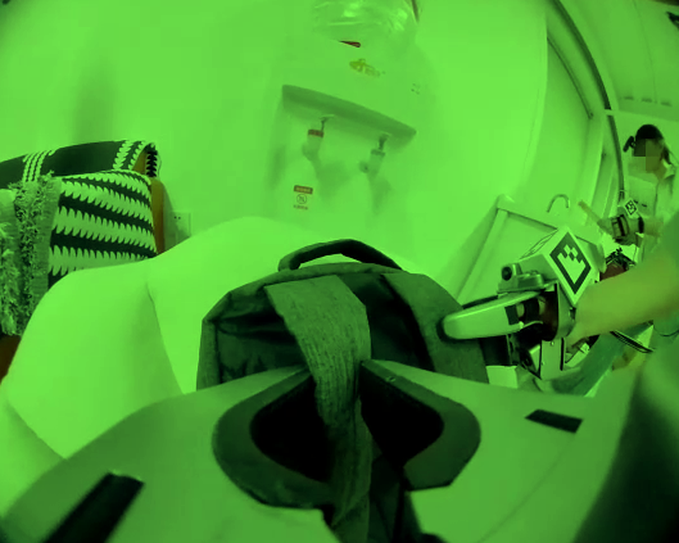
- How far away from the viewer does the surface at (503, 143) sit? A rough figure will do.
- 65 cm
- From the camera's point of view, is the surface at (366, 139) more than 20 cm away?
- Yes
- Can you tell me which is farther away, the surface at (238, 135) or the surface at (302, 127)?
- The surface at (238, 135)
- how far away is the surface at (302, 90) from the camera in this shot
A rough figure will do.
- 23 cm
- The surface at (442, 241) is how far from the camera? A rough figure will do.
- 82 cm
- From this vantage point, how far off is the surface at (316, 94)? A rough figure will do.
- 24 cm
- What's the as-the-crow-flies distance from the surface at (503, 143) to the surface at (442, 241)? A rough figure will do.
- 60 cm
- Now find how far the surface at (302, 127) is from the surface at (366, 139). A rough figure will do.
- 12 cm
